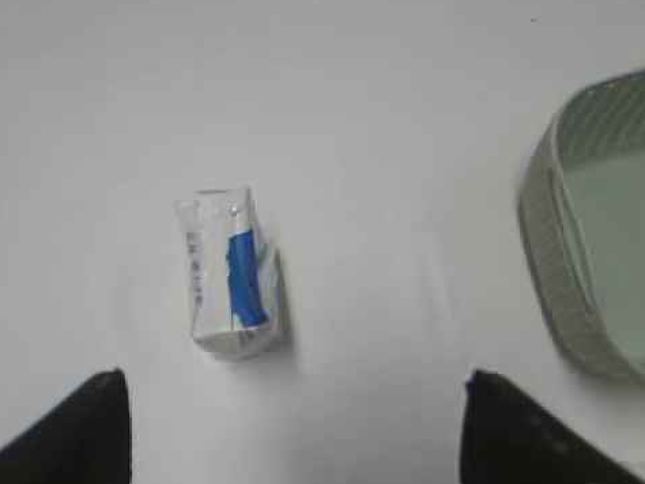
| the surface at <573, 109> camera distance | 38.7 cm. |
| the surface at <407, 280> z-depth | 42.2 cm. |
| distance camera to the surface at <634, 215> | 42.8 cm. |
| distance camera to the surface at <408, 337> | 41.2 cm. |
| spatial distance the surface at <407, 280> to the surface at <408, 337> | 3.6 cm. |
| distance from the surface at <634, 215> to the surface at <384, 314> | 16.5 cm. |
| depth of the surface at <384, 314> | 41.5 cm. |
